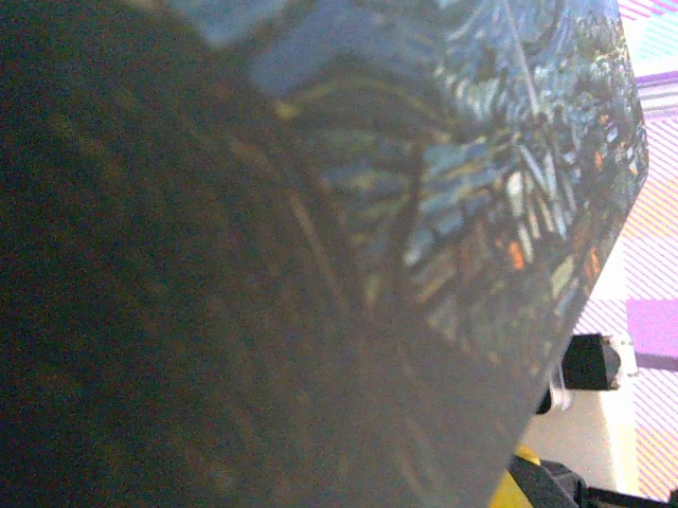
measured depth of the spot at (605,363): 17 centimeters
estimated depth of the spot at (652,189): 61 centimeters
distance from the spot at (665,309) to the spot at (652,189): 18 centimeters
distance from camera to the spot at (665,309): 58 centimeters
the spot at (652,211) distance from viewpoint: 60 centimeters
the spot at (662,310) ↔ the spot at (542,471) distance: 59 centimeters
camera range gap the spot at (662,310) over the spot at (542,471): 44 centimeters
